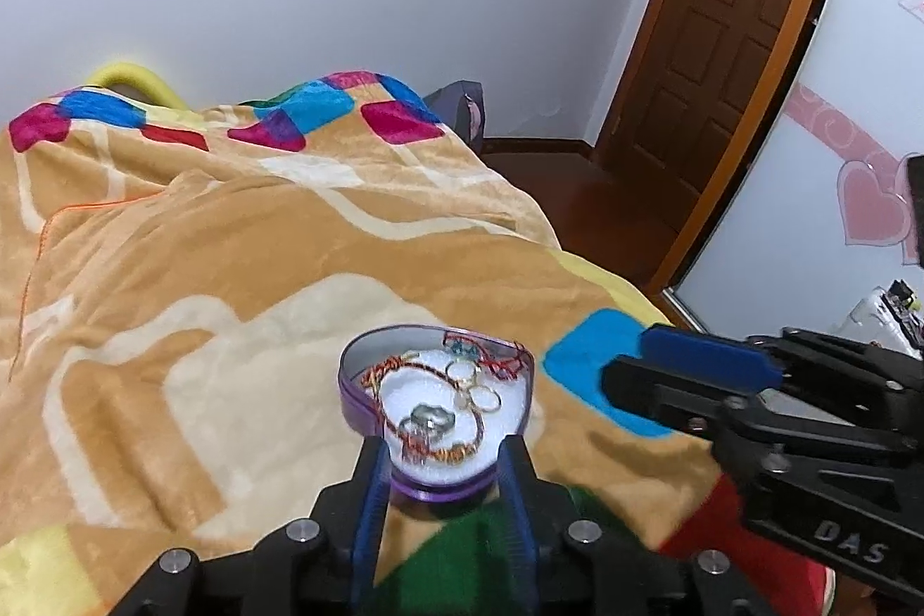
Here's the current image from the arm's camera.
**Question:** In the wrist camera image, does the purple heart-shaped tin @ (368, 411) need to be moved right or left to be at the brown door @ (720, 27)?
**Answer:** right

**Question:** Quick check: is the purple heart-shaped tin @ (368, 411) narrow enough for fingers that open to 5 inches? Return a boolean.
**Answer:** True

**Question:** The purple heart-shaped tin @ (368, 411) remains still. In the picture, must the brown door @ (720, 27) travel down or up to get to it?
**Answer:** down

**Question:** Compared with the brown door @ (720, 27), is the purple heart-shaped tin @ (368, 411) closer to the camera or farther from it?
**Answer:** closer

